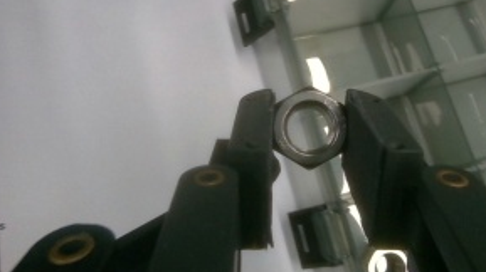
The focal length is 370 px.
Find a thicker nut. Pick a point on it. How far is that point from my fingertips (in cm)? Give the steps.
Where the fingertips would meet: pixel (304, 115), depth ≈ 11.2 cm
Thicker nut: pixel (308, 98), depth ≈ 9.3 cm
Ahead = object depth - fingertip depth = 9.3 - 11.2 = -1.9 cm
Right of the fingertips ≈ 0.0 cm
Down from the fingertips ≈ -0.5 cm
Total distance = √(ahead² + right² + down²) = √((-1.9)² + 0.0² + (-0.5)²) = 2.0 cm
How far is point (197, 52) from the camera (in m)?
0.209
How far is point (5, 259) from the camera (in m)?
0.173
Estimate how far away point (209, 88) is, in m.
0.203
